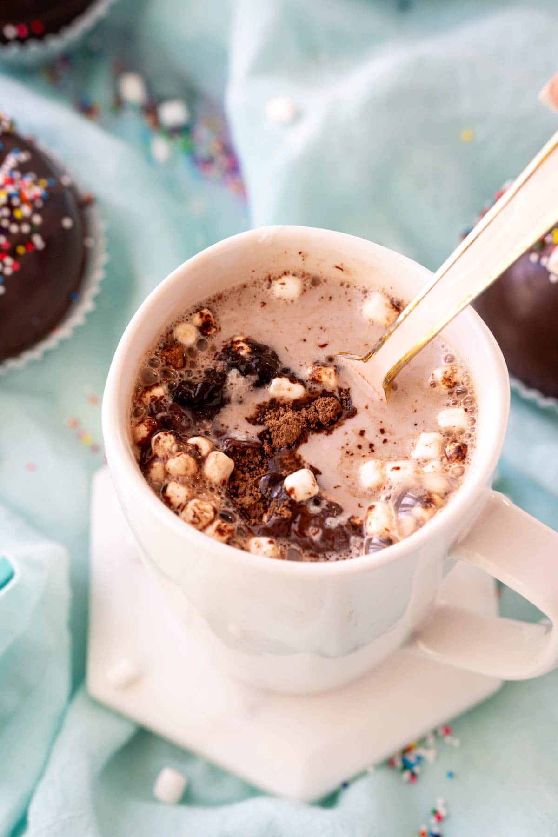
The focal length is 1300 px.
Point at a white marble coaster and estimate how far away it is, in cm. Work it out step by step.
Position in the image: (237, 710)
Endpoints: (90, 633), (428, 730)
Span in the image = sqrt((428 - 90)^2 + (730 - 633)^2) = 352 px
True span ≈ 9.2 cm
Distance = focal length * true span / span in the image = 1300 * 9.2 / 352 = 34.0 cm
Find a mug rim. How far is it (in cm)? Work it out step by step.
Position in the image: (259, 562)
Endpoints: (105, 401), (494, 465)
Span in the image = sqrt((494 - 105)^2 + (465 - 401)^2) = 394 px
True span ≈ 8.1 cm
Distance = focal length * true span / span in the image = 1300 * 8.1 / 394 = 26.7 cm
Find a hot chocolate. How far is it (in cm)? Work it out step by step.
Position in the image: (297, 422)
Endpoints: (136, 387), (468, 460)
Span in the image = sqrt((468 - 136)^2 + (460 - 387)^2) = 340 px
True span ≈ 7.6 cm
Distance = focal length * true span / span in the image = 1300 * 7.6 / 340 = 29.1 cm
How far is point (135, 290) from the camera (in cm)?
42.8
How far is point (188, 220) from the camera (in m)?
0.446
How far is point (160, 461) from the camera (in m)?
0.281
